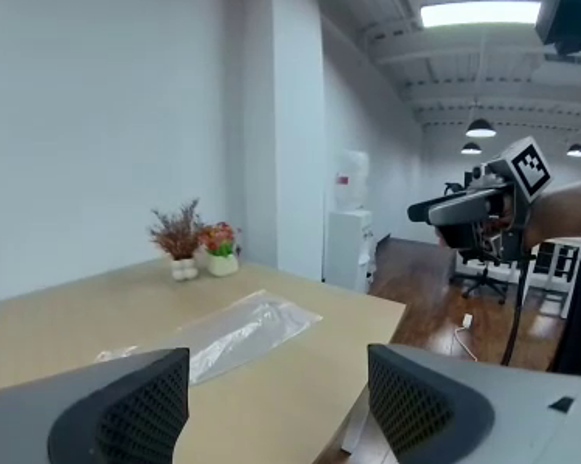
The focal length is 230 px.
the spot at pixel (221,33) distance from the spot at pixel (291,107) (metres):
0.65
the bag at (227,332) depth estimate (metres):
0.52
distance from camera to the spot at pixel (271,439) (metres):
0.27
